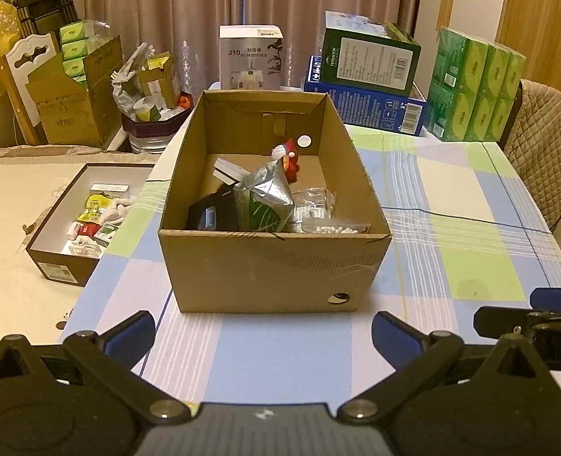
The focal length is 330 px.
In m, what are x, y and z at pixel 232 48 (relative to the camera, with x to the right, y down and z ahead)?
(-0.096, -0.376, 0.613)

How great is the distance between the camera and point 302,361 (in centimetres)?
33.3

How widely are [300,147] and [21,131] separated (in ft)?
4.539

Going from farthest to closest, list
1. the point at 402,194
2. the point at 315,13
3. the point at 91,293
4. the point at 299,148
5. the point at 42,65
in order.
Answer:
the point at 315,13
the point at 42,65
the point at 299,148
the point at 402,194
the point at 91,293

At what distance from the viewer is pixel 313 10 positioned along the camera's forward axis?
1.379 m

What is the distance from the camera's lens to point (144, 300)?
367 millimetres

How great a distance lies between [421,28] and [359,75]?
0.962 m

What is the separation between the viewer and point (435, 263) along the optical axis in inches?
17.57

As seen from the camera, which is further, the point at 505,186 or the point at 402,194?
the point at 505,186

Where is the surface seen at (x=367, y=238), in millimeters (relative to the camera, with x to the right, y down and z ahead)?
(78, 9, 289)

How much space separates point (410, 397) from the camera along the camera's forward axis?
0.207ft

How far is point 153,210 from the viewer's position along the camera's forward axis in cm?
48.0

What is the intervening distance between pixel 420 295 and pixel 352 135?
1.300 feet

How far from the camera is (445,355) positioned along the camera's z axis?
3.05 inches

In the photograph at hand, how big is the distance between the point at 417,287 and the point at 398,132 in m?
0.433

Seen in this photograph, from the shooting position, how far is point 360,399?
2.43 inches

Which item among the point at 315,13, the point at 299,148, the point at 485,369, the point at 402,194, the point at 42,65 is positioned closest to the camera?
the point at 485,369

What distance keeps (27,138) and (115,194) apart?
2.366 feet

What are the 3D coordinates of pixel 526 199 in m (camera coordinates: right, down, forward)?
(0.551, -0.067, 0.585)

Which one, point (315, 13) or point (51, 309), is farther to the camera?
point (315, 13)

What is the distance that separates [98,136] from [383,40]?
3.464ft

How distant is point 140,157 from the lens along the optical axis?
3.404 ft

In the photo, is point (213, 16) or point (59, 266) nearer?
point (59, 266)
